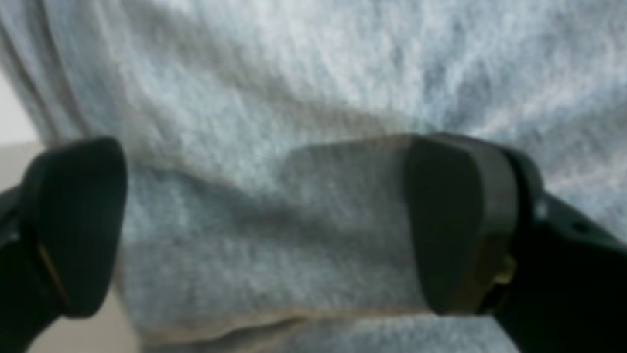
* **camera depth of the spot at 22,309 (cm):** 6.9
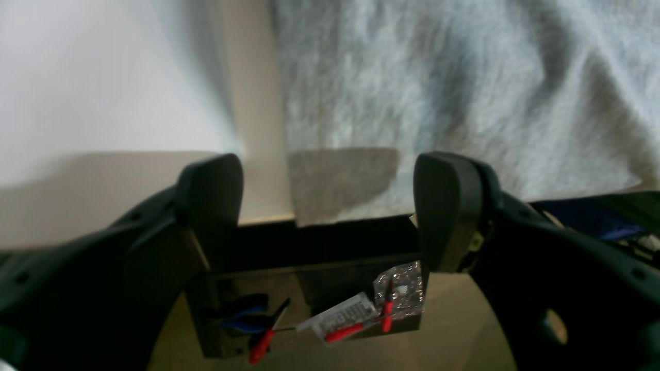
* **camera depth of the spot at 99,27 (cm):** 10.0
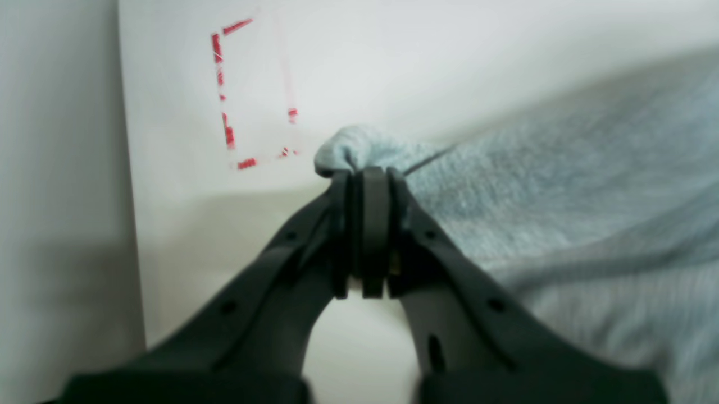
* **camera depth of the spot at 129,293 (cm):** 36.5
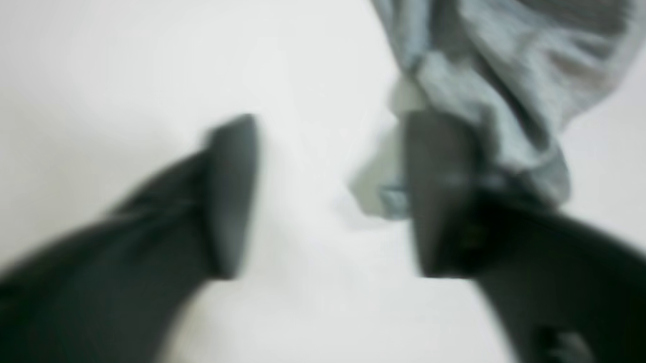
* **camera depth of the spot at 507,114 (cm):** 21.7
